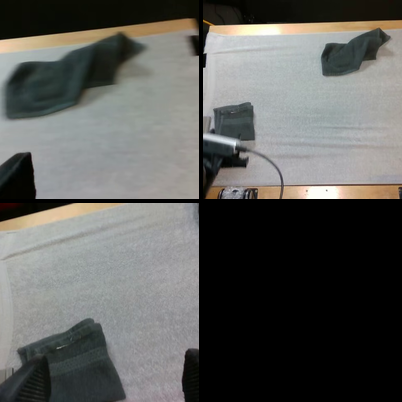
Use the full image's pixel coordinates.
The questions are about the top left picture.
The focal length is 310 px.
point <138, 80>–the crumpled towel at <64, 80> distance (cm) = 15.7
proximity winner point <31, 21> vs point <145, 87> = point <145, 87>
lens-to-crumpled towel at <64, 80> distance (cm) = 66.5
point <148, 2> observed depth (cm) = 121.8
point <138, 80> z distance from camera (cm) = 67.2
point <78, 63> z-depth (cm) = 66.3
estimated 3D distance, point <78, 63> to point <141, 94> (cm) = 14.7
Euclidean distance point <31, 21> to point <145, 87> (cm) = 79.6
